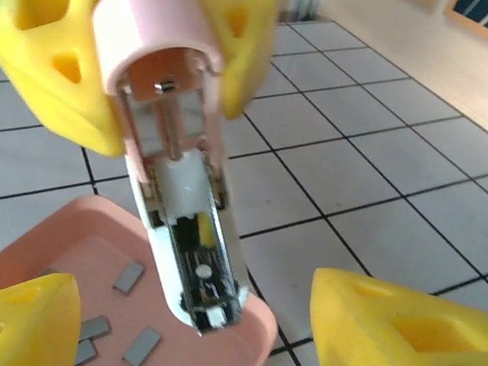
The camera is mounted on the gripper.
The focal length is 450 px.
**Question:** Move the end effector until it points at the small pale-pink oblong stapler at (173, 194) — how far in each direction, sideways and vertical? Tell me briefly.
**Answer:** Move 0.5 centimeters to the left and 0.2 centimeters up.

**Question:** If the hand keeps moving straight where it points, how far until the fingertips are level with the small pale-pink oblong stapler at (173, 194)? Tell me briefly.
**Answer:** 3.4 centimeters in the pointing direction.

